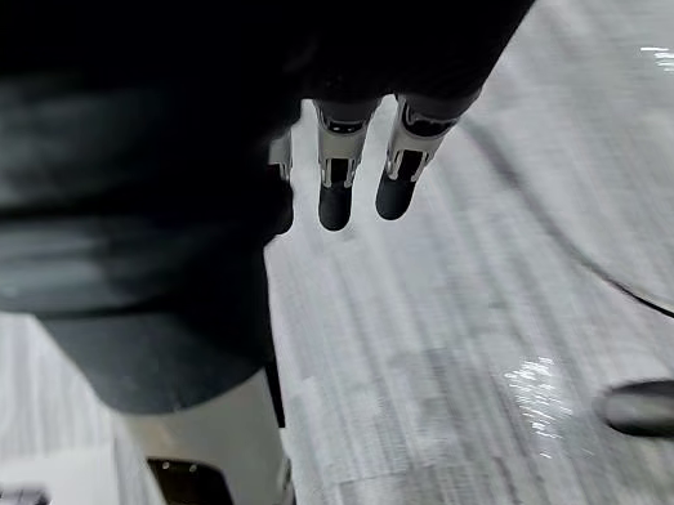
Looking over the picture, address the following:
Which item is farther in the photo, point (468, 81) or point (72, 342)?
point (468, 81)

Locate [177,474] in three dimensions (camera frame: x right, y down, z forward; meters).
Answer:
(-0.030, 0.041, 0.067)

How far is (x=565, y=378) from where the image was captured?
0.529 metres

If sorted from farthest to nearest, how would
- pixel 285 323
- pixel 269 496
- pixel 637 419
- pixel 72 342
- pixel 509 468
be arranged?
pixel 285 323 → pixel 509 468 → pixel 637 419 → pixel 269 496 → pixel 72 342

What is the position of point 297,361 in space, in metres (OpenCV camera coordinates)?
(-0.082, 0.217, 0.753)

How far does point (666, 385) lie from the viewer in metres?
0.447

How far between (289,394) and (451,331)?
0.344 meters

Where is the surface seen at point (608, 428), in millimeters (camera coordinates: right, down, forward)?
(339, 221, 492)

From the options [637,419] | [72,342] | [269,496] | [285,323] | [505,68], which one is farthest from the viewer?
[285,323]

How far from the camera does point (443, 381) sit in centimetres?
59.9

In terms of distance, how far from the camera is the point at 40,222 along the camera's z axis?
47mm

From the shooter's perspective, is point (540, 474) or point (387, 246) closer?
point (540, 474)

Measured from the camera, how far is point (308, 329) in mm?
752

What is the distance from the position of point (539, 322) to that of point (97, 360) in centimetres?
59.8

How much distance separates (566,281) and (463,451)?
11.13 inches

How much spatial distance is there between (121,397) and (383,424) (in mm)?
642

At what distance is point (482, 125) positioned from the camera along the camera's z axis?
655 millimetres

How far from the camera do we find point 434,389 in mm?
603

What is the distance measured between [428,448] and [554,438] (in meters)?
0.173

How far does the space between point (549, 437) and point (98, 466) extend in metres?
1.072

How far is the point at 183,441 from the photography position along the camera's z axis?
6.3cm

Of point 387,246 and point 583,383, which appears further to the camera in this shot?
point 387,246

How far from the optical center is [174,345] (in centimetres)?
5.7
